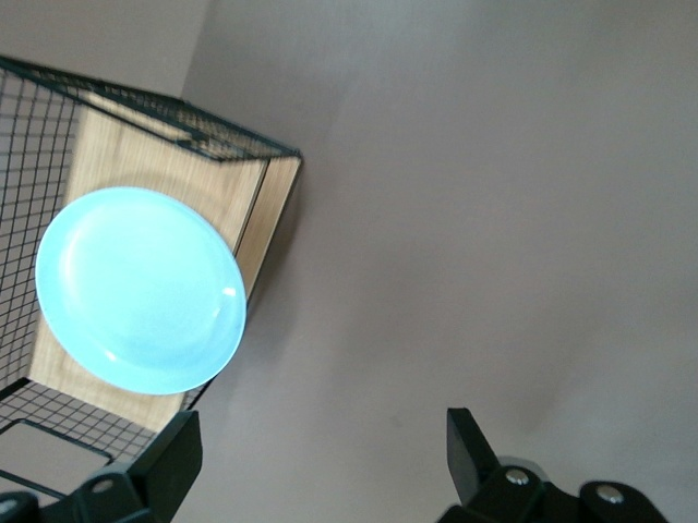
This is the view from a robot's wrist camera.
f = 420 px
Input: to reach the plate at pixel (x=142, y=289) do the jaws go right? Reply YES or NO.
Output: NO
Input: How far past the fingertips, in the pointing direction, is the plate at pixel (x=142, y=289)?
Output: Estimated 20.4 cm.
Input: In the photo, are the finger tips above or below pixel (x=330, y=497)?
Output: The finger tips appear above pixel (x=330, y=497) in the photo.
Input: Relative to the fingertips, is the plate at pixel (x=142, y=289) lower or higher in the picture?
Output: The plate at pixel (x=142, y=289) is higher in the picture.
